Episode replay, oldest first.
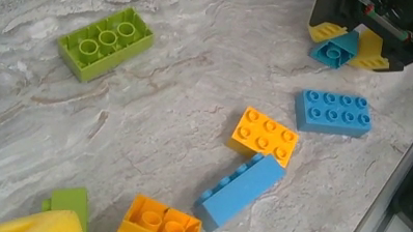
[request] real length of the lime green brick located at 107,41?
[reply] 6.7 cm
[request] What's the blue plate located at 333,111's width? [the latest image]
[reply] 3.4 cm
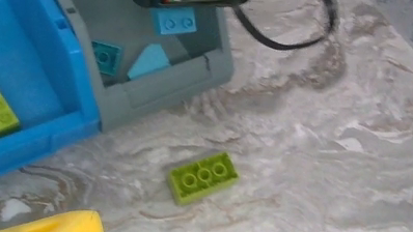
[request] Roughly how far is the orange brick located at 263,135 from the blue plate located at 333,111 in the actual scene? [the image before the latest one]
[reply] 7.0 cm
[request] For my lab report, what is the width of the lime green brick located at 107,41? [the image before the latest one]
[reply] 3.7 cm
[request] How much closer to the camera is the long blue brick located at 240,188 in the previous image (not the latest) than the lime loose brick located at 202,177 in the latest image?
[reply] 13.0 cm
